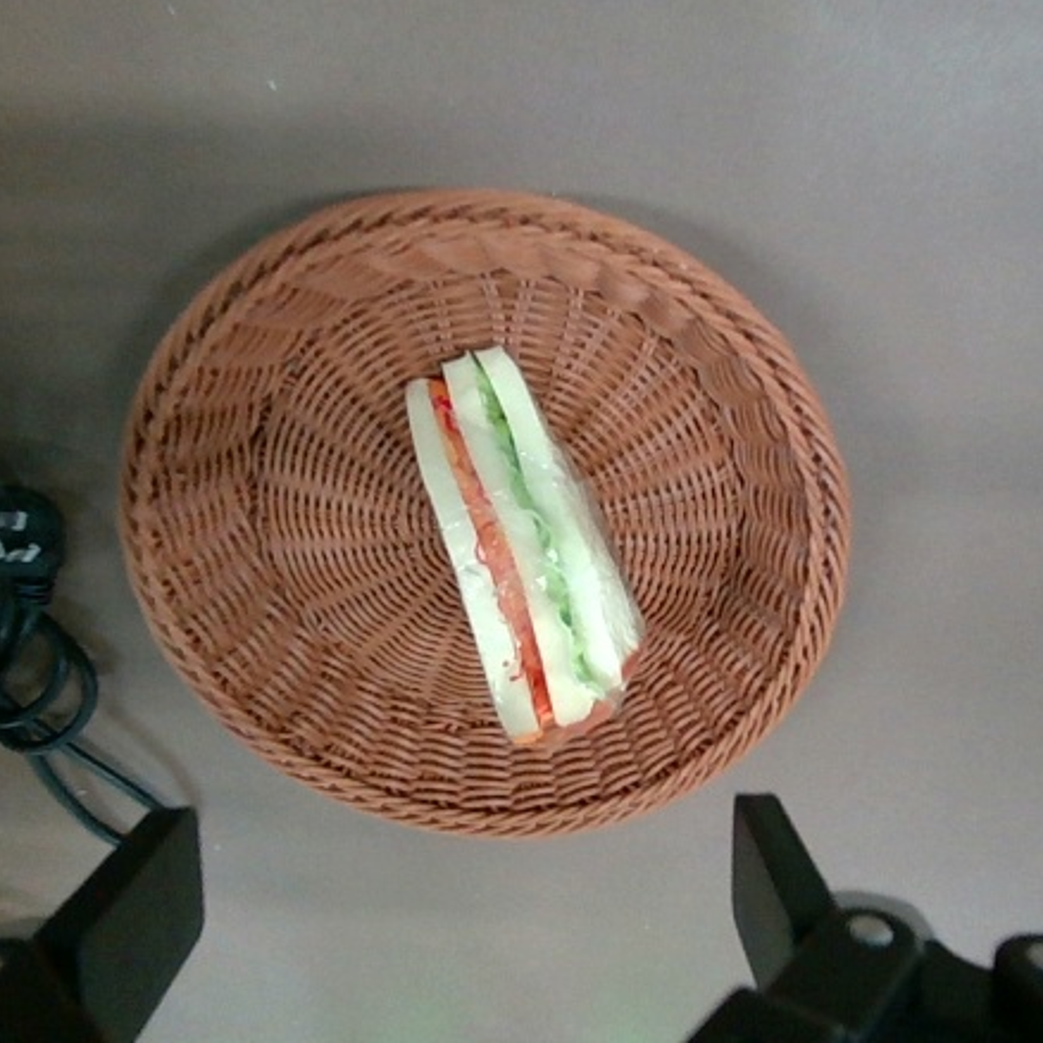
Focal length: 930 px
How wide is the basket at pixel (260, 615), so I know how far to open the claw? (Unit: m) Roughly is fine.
0.29 m
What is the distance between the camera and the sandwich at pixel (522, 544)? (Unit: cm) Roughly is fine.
33 cm
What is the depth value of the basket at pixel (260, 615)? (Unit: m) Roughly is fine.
0.42 m
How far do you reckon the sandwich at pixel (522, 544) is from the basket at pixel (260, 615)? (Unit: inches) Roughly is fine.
6 in
